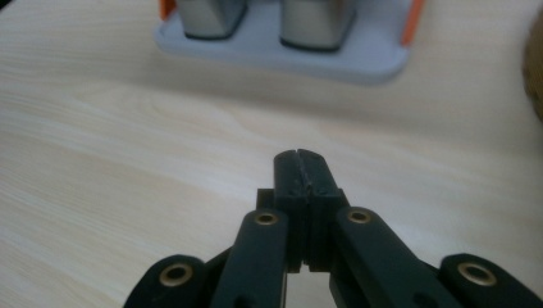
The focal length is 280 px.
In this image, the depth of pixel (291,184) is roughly 8.5 cm.
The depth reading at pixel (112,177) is 20.7 cm.
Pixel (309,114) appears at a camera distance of 19.8 cm.
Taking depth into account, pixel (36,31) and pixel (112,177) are 30.4 cm apart.
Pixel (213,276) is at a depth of 6.0 cm.
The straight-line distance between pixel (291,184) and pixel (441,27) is 20.8 cm.
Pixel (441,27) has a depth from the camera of 21.3 cm.
